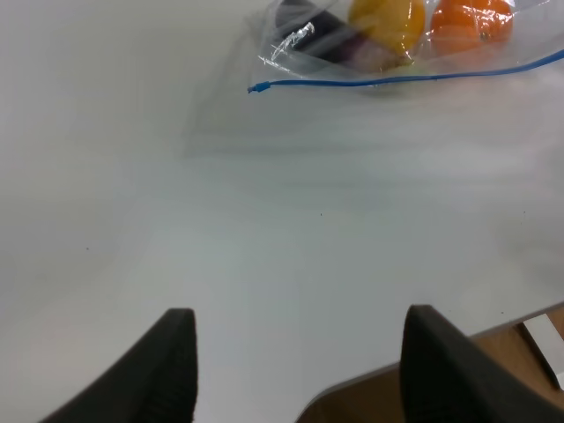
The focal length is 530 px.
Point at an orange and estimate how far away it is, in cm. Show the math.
Location: (464, 25)
Endpoints: (431, 32), (511, 32)
Size in the image = 511 - 431 = 80 px
Real size ~ 8.2 cm
Depth = focal length * real size / size in the image = 530 * 8.2 / 80 = 54.3 cm
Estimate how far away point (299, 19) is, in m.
0.552
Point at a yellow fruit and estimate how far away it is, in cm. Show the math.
Location: (392, 22)
Endpoints: (355, 27), (424, 27)
Size in the image = 424 - 355 = 69 px
Real size ~ 6.6 cm
Depth = focal length * real size / size in the image = 530 * 6.6 / 69 = 50.7 cm
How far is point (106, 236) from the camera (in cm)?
42.5
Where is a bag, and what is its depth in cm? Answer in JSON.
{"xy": [339, 43], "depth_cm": 53.2}
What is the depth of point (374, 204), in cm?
46.2
